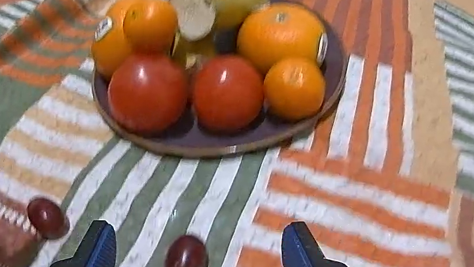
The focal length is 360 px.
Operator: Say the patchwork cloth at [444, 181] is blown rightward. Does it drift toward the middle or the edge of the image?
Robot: the edge
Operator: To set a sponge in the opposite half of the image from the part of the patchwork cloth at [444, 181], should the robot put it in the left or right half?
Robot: left
